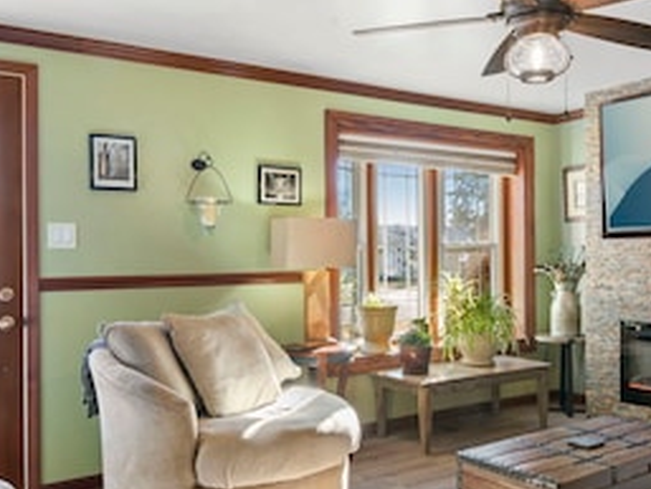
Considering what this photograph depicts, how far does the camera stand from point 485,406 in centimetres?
524

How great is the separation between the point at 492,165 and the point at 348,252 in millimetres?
1760

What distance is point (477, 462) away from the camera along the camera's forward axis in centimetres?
241

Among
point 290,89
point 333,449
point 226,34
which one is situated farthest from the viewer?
point 290,89

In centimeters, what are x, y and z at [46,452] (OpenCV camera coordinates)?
(-134, 102, 374)

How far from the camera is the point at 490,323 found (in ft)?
14.8

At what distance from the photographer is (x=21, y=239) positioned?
374 cm

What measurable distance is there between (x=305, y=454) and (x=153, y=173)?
1.86 metres

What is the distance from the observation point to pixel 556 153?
18.8 feet

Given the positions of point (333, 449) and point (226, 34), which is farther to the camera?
point (226, 34)

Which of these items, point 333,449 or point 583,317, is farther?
point 583,317

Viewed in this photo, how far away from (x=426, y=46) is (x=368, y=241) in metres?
1.60

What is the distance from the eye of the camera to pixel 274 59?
421cm

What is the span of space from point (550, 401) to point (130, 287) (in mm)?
3262

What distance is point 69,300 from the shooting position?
3820 mm

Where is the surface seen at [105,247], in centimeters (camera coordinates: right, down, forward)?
(-111, 2, 393)

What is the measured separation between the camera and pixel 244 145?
4335 millimetres

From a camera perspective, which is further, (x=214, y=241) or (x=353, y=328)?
(x=353, y=328)

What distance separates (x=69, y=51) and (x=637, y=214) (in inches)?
133

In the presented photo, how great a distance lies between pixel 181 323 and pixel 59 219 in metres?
0.93

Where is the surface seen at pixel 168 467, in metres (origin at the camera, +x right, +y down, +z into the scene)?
(-0.58, 0.84, 2.83)

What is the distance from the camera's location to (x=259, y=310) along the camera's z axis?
172 inches

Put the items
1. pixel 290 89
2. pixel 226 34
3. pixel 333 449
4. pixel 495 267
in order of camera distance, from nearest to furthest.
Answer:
pixel 333 449 < pixel 226 34 < pixel 290 89 < pixel 495 267
